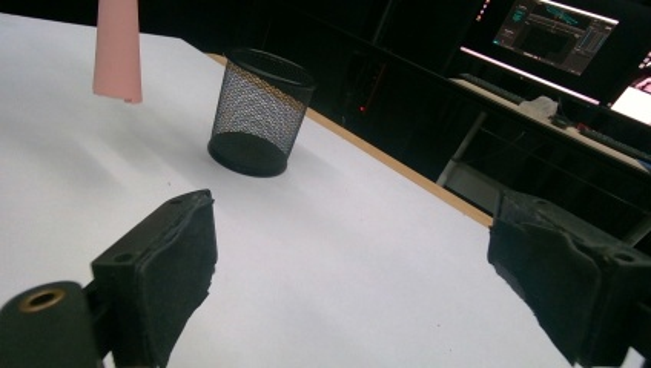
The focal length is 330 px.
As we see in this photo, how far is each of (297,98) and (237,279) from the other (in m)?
0.163

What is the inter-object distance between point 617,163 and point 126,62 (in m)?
1.161

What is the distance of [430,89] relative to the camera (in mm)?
1744

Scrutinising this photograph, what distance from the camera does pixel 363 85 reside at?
2037 mm

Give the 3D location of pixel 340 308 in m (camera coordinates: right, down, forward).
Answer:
(0.010, 0.083, 0.221)

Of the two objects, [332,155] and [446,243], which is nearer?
[446,243]

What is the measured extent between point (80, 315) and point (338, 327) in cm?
17.6

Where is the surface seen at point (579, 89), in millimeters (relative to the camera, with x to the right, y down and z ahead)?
(1042, -386, 1354)

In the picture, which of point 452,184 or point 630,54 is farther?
point 452,184

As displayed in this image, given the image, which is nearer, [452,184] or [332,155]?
[332,155]

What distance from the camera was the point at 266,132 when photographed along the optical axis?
0.993ft

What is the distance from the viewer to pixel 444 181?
1.742 meters

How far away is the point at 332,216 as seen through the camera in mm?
311

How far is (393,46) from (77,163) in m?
1.844

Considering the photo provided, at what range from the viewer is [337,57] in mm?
1667

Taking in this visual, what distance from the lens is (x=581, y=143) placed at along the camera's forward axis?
0.948m

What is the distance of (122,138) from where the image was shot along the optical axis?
0.971ft
